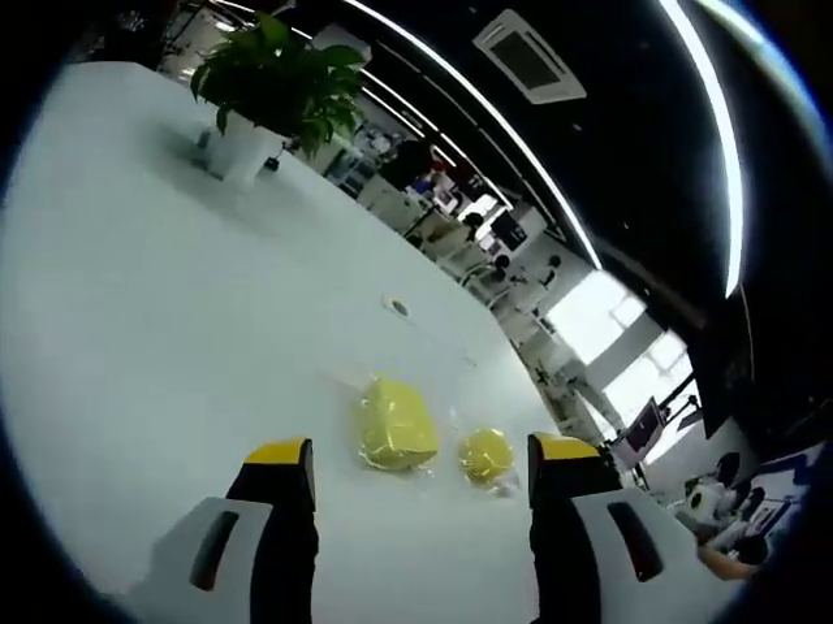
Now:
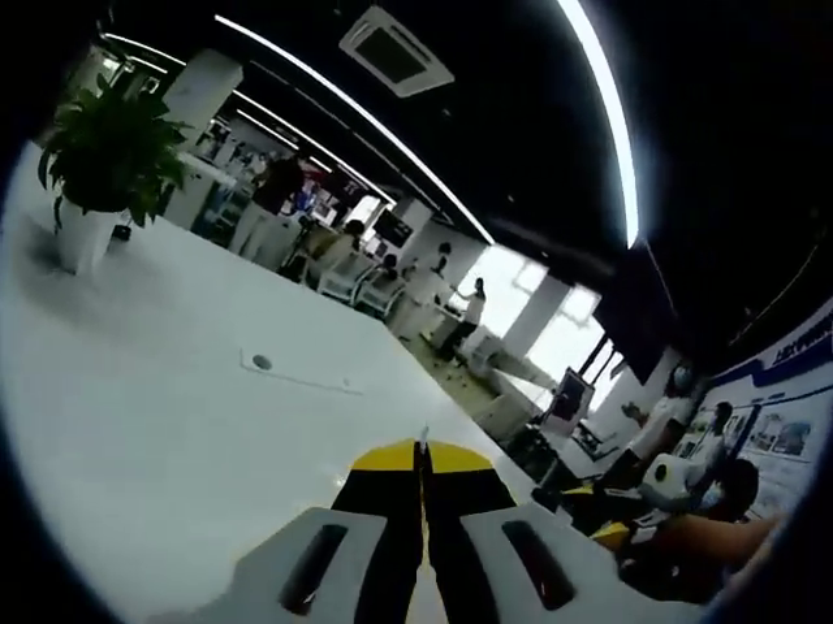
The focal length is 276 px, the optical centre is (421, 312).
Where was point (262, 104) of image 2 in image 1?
[389, 86]
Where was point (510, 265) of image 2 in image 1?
[611, 295]
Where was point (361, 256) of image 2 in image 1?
[475, 249]
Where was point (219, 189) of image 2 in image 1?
[345, 156]
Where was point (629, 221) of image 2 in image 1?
[730, 271]
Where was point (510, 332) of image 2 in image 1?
[596, 361]
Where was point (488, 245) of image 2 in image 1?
[595, 269]
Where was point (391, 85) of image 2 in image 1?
[524, 90]
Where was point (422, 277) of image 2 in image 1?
[528, 285]
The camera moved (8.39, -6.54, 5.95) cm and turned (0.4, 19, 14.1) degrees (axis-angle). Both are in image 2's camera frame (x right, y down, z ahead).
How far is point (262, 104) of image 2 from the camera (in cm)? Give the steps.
Same point in image 1: (389, 86)
Lens distortion: too large to triangulate
Depth ≈ 372.8 cm
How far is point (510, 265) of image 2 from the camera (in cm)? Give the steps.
Same point in image 1: (611, 295)
Lens distortion: too large to triangulate
Depth ≈ 560.3 cm
